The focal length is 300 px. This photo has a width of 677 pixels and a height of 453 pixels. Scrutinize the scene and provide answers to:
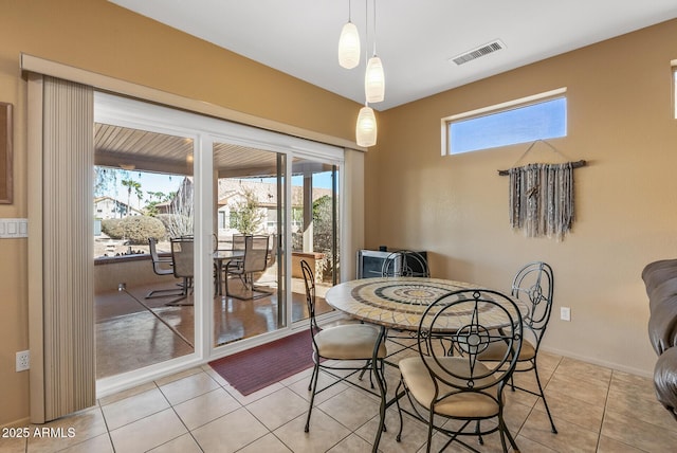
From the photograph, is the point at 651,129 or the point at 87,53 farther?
the point at 651,129

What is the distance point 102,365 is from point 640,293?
4.26 meters

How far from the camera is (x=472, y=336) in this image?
1.48 metres

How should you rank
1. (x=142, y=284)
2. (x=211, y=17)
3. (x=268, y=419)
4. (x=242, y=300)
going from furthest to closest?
(x=242, y=300) → (x=142, y=284) → (x=211, y=17) → (x=268, y=419)

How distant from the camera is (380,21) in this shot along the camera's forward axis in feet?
7.61

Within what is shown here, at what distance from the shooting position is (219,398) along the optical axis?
6.98 ft

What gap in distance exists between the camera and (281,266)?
3.31m

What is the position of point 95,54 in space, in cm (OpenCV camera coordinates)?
(-163, -115, 203)

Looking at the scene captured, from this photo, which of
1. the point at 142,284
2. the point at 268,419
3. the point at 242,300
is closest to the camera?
the point at 268,419

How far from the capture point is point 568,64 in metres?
2.71

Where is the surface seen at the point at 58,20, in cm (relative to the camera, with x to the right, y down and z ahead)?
(-177, -130, 192)

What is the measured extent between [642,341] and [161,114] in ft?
13.7

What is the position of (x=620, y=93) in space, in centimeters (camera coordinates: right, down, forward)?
(230, -108, 248)

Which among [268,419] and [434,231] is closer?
[268,419]

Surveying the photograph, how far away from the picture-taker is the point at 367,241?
421cm

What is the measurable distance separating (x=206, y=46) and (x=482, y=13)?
219cm

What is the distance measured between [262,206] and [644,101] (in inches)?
134

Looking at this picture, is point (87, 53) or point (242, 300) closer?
point (87, 53)

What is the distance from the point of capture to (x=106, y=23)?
2082mm

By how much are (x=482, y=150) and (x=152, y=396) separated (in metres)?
3.66

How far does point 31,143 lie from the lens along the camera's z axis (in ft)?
5.96

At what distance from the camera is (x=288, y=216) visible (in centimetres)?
330

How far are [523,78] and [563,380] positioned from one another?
106 inches
